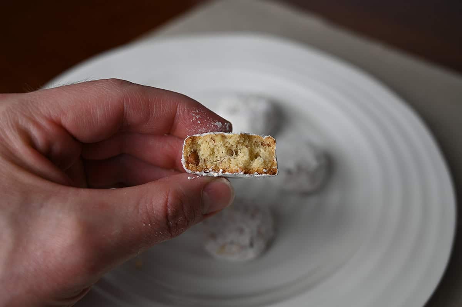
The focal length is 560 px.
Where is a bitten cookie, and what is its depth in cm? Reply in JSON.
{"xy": [229, 154], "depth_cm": 25.3}
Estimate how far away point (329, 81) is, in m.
0.399
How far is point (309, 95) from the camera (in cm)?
40.1
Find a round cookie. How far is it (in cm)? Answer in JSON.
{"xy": [238, 232], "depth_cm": 32.6}
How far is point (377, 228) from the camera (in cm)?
32.5
